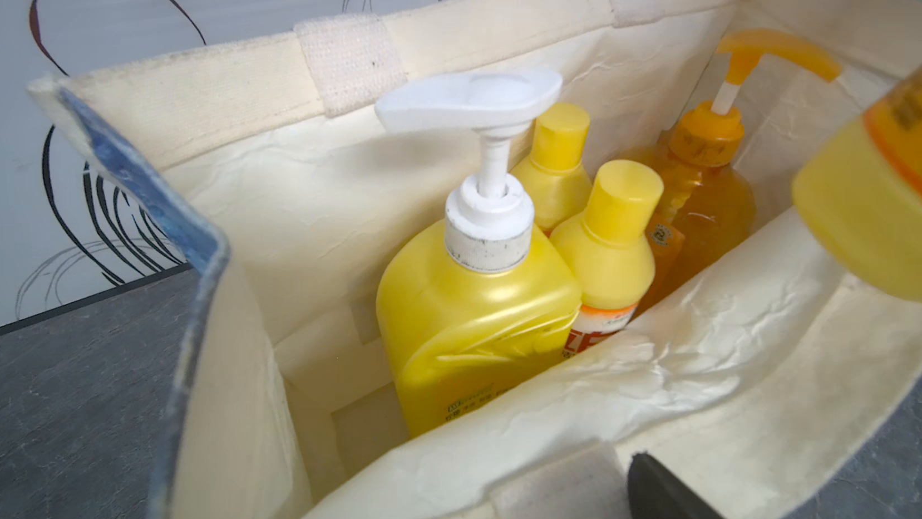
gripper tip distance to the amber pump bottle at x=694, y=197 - 9 inches
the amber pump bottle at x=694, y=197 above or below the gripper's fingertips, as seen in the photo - above
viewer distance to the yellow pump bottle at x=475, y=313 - 6 inches
